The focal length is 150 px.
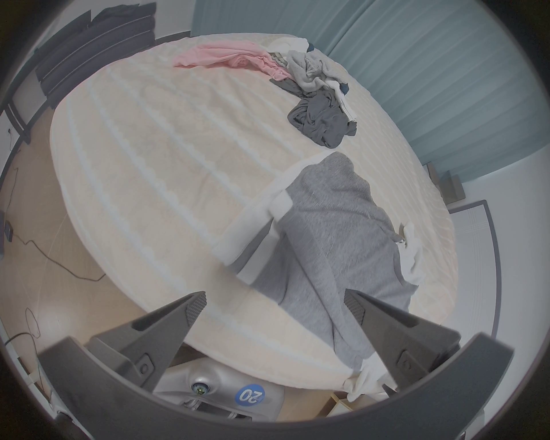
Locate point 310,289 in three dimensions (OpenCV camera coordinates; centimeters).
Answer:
(6.0, 11.2, 22.2)

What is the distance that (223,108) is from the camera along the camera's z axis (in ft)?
0.820

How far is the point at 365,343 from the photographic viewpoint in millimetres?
242

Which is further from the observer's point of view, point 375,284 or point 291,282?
point 375,284

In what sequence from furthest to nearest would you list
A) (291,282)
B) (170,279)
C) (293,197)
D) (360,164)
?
(360,164), (293,197), (291,282), (170,279)

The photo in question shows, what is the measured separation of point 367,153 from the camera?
1.379ft

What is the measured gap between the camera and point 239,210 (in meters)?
0.220

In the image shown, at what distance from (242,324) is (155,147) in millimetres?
307

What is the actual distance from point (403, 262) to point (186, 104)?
25.75 inches

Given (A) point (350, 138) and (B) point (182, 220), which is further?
(A) point (350, 138)

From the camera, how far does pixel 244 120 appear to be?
0.263 metres

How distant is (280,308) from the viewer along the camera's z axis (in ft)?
0.691

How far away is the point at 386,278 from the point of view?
0.301 m

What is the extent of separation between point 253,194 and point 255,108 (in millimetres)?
211

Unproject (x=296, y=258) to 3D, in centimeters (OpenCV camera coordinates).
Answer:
(3.5, 6.0, 22.8)

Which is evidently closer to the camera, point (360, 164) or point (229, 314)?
point (229, 314)

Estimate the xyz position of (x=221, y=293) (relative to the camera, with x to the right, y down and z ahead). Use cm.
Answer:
(-7.3, 10.3, 18.7)

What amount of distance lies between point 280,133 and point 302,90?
0.212 meters

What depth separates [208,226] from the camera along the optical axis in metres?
0.199

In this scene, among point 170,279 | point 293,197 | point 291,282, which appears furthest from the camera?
point 293,197

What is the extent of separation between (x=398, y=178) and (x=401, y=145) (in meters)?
0.407

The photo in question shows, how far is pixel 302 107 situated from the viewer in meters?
0.307

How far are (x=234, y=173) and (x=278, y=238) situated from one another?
12.5 centimetres
